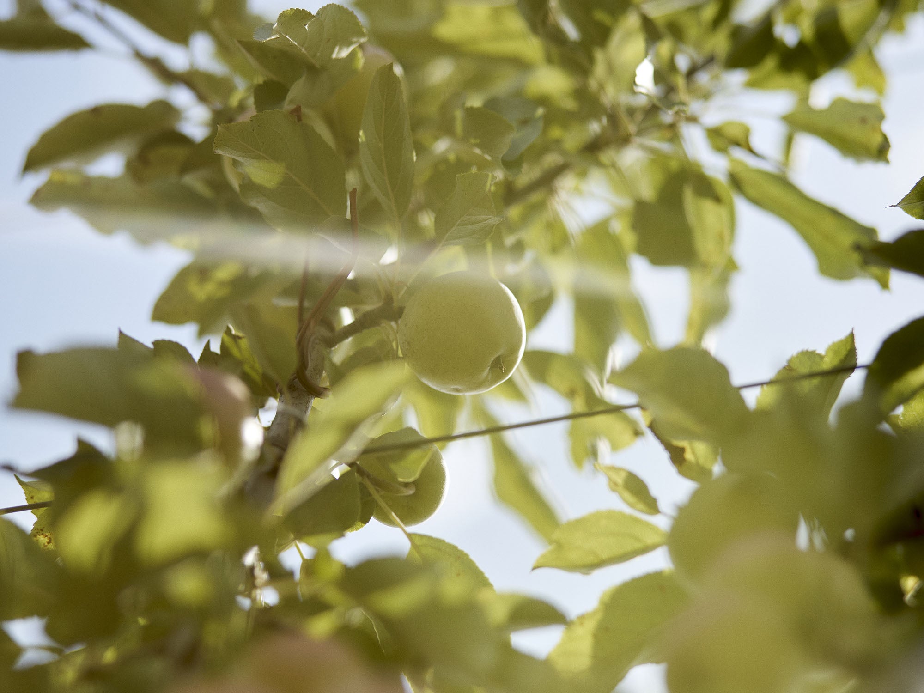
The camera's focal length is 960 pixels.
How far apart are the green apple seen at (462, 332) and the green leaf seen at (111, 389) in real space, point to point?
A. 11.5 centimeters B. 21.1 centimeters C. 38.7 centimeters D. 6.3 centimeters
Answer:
B. 21.1 centimeters
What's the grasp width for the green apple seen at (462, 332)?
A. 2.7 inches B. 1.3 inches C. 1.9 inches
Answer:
A. 2.7 inches
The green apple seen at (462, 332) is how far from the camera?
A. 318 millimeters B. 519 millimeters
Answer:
B. 519 millimeters
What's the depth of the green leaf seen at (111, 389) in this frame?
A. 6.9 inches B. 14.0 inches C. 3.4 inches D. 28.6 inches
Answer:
B. 14.0 inches
